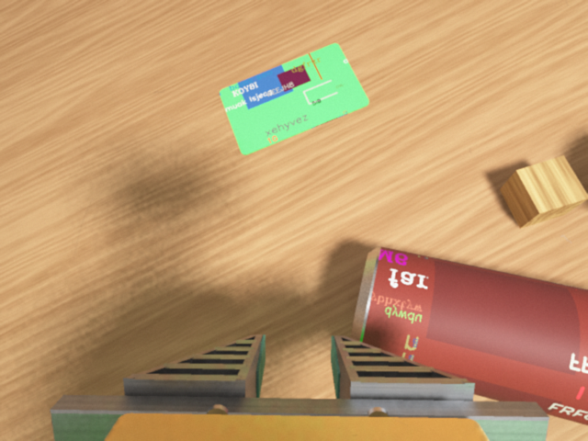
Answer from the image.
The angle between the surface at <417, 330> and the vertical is 71°.
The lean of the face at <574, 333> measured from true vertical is 84°.
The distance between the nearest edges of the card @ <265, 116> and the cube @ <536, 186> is 91 mm.
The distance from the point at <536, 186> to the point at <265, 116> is 157 mm.
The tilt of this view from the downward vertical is 21°.
